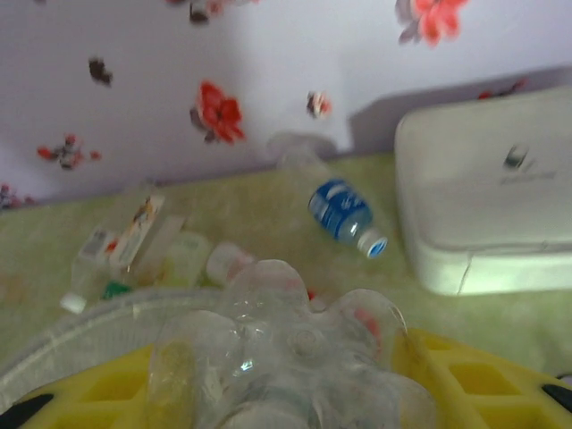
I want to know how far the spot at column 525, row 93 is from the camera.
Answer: The camera is 49.3cm from the spot at column 525, row 93.
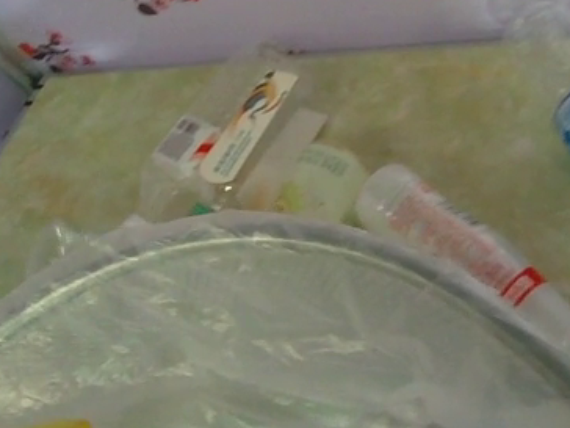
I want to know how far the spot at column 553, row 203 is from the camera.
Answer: The camera is 44.0cm from the spot at column 553, row 203.
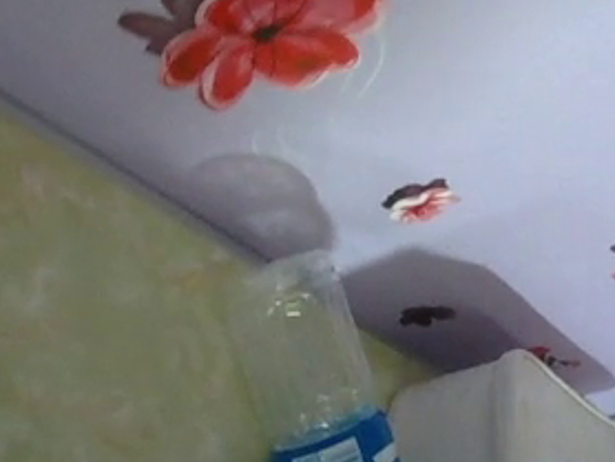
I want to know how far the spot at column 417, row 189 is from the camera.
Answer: The camera is 49.8cm from the spot at column 417, row 189.
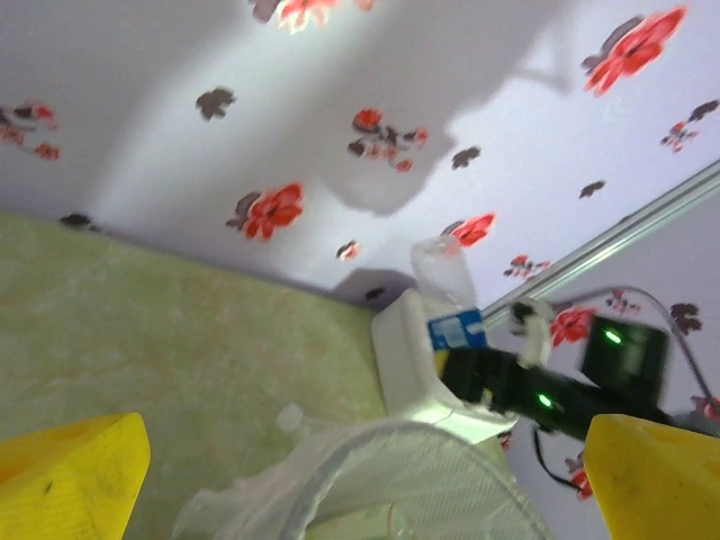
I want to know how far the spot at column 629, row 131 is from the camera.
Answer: The camera is 64.6cm from the spot at column 629, row 131.
